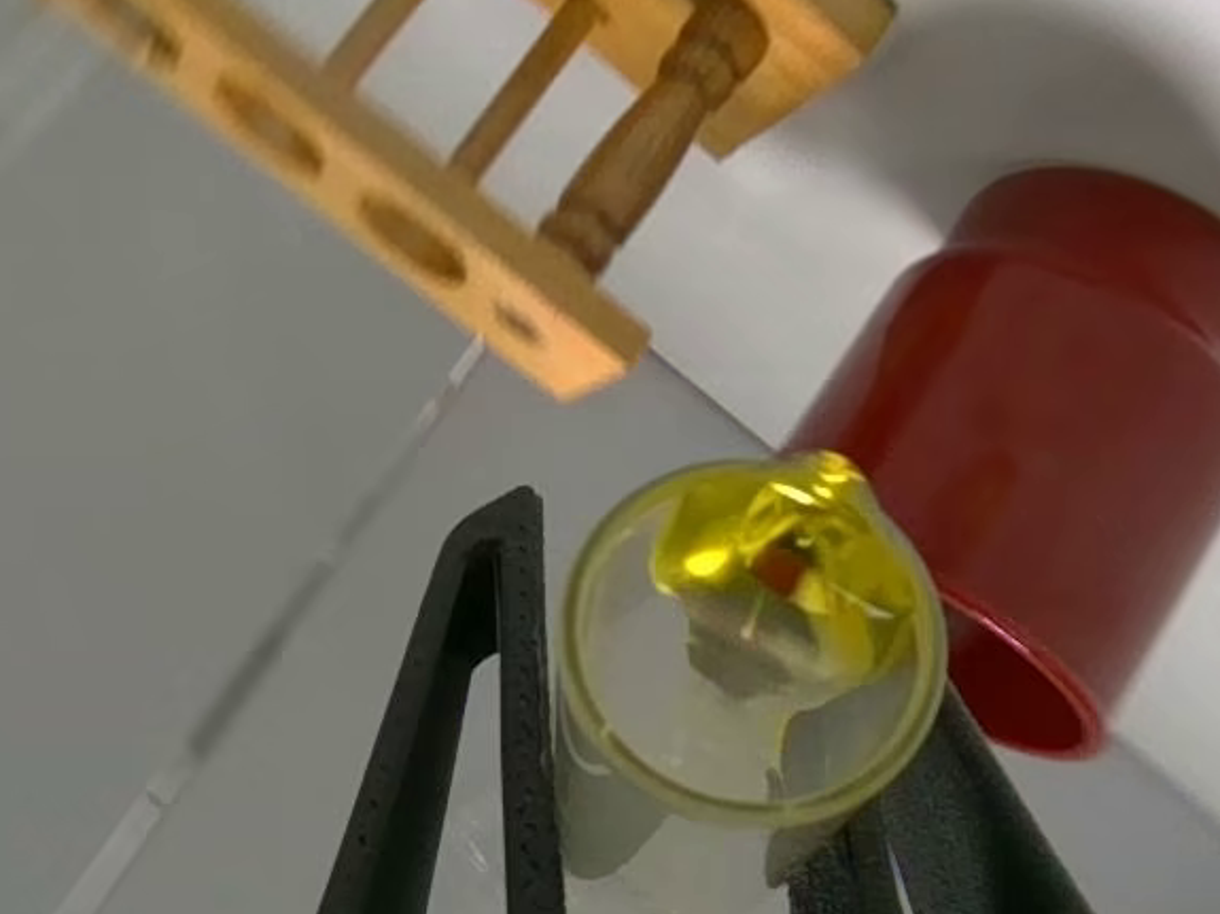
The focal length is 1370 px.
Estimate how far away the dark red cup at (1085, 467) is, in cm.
25.0
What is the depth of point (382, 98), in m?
0.421
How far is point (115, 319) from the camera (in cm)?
41.9
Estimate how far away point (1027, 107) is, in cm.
25.2
